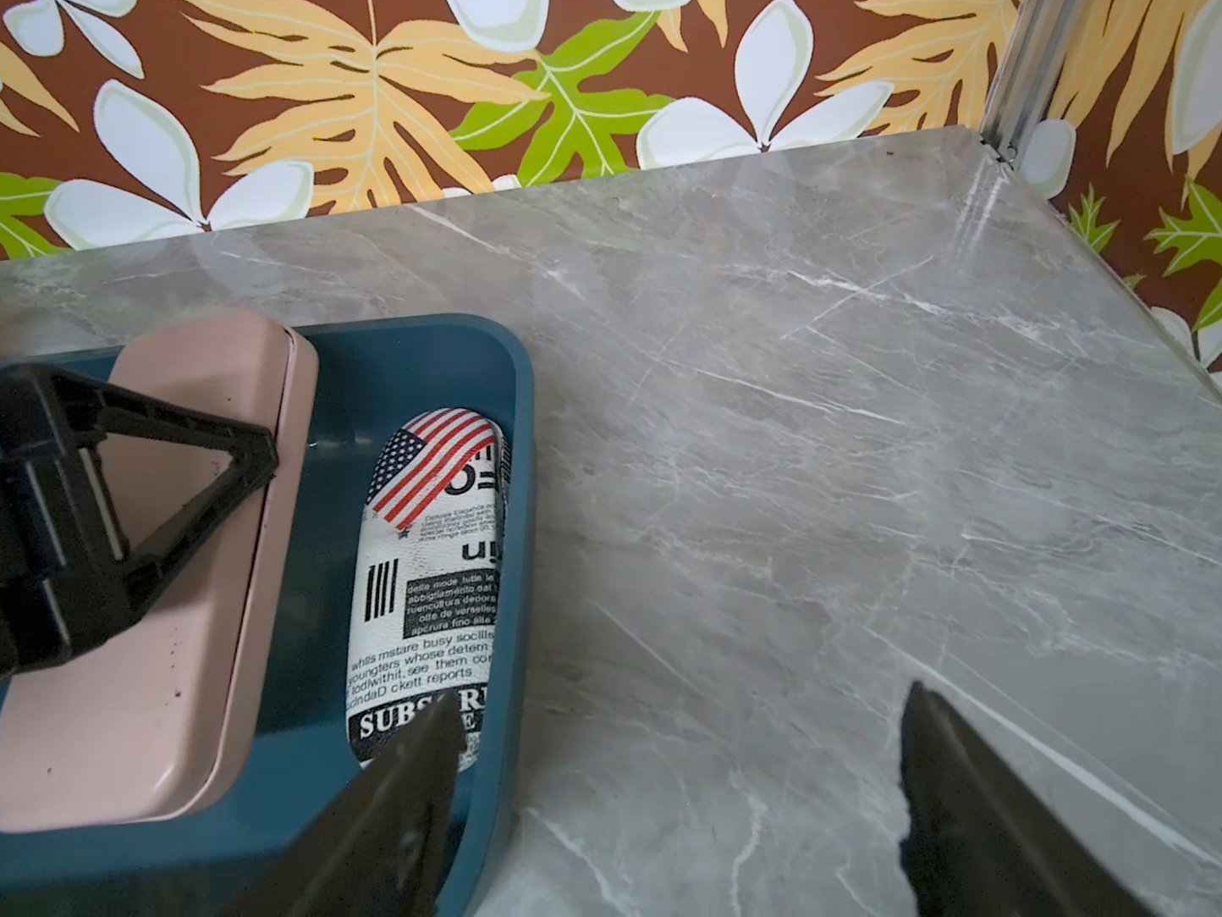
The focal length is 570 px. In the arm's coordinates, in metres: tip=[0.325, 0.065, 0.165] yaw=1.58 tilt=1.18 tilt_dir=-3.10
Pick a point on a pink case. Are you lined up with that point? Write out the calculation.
Pink case: pixel (125, 731)
Where the gripper would land if lowered vertically: (700, 848)
Gap right in the picture ≈ -0.166 m
Gap up in the picture ≈ 0.018 m
Picture right, in the arm's axes = (cos(yaw), sin(yaw)) = (cos(1.58), sin(1.58)) = (-0.009, 1.000)
Picture up, in the arm's axes = (-sin(yaw), cos(yaw)) = (-1.000, -0.009)
Move = gap right × picture right + gap up × picture up = -0.166 × (-0.009, 1.000) + 0.018 × (-1.000, -0.009) = (-0.017, -0.166) m
Target = tip + move = (0.325, 0.065) + (-0.017, -0.166) = (0.308, -0.101) m
Distance to move = √((-0.017)² + (-0.166)²) = 0.167 m
Lined up (within 0.02 m)? 0.167 ≥ 0.02, so no
